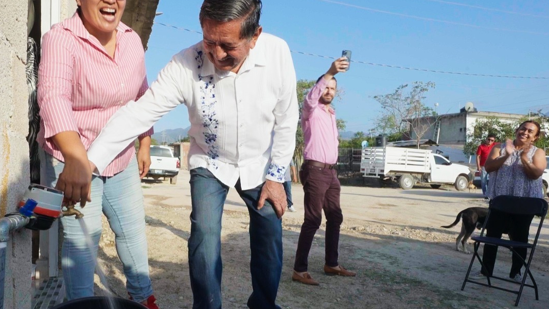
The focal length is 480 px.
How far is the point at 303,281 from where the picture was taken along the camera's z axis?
4.18m

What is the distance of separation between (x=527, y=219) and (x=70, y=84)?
436 centimetres

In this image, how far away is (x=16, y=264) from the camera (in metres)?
1.65

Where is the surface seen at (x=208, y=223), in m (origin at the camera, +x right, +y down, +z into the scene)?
(-0.34, 0.36, 2.41)

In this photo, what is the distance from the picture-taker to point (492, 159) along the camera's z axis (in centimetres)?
518

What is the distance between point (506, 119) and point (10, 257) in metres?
46.6

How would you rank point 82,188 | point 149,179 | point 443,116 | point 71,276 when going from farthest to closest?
1. point 443,116
2. point 149,179
3. point 71,276
4. point 82,188

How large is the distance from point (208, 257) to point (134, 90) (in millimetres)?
933

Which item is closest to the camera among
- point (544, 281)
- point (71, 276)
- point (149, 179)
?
point (71, 276)

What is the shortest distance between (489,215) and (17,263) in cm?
451

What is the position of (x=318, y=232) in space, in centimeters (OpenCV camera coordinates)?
(62, 114, 702)

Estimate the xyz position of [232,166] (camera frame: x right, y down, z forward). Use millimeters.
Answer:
(-221, 64, 2476)

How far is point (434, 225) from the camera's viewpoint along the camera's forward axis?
9.28 m

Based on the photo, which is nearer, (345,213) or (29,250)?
(29,250)

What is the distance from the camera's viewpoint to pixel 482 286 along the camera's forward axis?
4723 mm

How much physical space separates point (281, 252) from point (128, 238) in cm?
83

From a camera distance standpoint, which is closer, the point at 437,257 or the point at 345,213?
the point at 437,257

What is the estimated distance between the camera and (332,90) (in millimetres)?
4490

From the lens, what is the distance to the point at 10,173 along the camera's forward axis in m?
1.62

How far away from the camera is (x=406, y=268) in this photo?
5.16m

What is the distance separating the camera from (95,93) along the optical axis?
214cm

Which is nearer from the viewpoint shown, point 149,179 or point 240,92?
point 240,92

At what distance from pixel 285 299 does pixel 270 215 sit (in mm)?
1442
